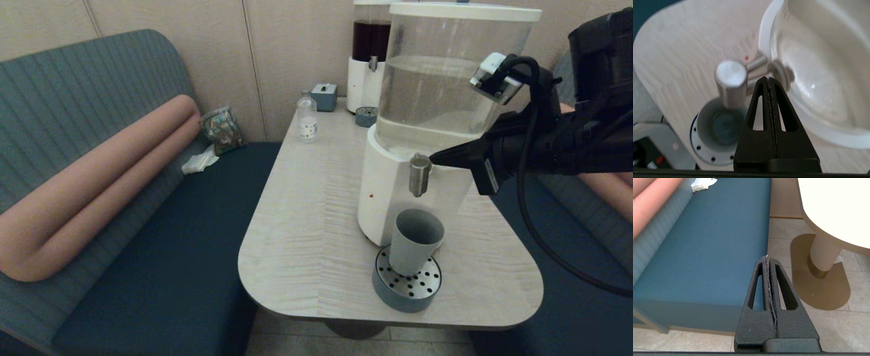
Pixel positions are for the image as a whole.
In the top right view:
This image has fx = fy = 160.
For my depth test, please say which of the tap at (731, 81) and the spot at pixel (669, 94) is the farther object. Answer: the spot at pixel (669, 94)
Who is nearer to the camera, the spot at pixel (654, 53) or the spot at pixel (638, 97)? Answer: the spot at pixel (654, 53)
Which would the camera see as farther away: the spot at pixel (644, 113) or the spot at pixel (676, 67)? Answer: the spot at pixel (644, 113)
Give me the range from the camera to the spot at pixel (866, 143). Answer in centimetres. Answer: approx. 14.5 cm
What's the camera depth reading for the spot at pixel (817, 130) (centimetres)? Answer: approx. 14.2 cm
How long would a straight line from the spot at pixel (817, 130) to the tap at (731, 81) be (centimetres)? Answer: approx. 9.1 cm
